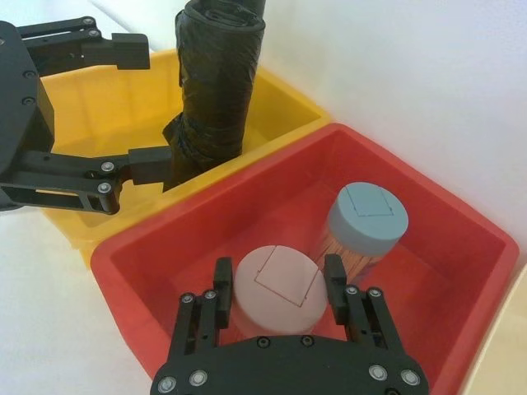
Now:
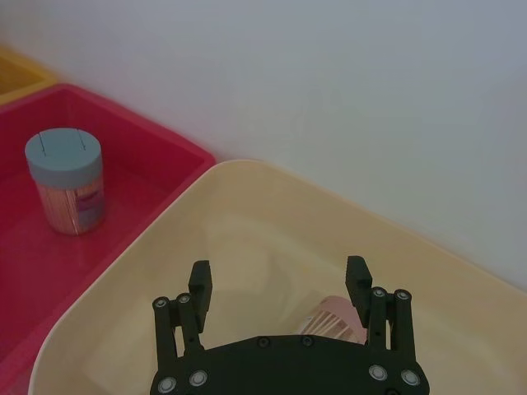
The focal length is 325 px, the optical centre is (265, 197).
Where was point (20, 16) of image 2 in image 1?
[311, 53]
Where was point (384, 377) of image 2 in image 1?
on the gripper
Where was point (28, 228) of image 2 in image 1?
hidden
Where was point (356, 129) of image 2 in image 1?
out of view
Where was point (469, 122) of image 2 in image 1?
out of view
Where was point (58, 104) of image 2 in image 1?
[328, 144]
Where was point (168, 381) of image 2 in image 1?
on the gripper
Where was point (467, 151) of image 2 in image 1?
out of view
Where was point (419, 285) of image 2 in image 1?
out of view
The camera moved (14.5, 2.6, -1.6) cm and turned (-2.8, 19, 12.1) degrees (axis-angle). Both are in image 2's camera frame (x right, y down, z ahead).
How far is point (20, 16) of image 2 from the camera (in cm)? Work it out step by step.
Same point in image 1: (311, 53)
Lens distortion: small
Without the rotation = (311, 53) rotated by (2.8, -19, -12.1) degrees = (168, 35)
Disparity in x = 168 - 20 = 148 px
Pixels from centre = 168 - 265 = -97 px
Depth = (focal length * move right - pixels from centre * move ahead) / disparity = (325 * 14.5 - (-97) * (-1.6)) / 148 = (4712.5 - 155.2) / 148 = 4557.3 / 148 = 30.8 cm
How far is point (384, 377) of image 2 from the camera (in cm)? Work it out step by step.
Same point in image 1: it moves with the camera, so can't triangulate
Depth by eye ≈ 9.2 cm
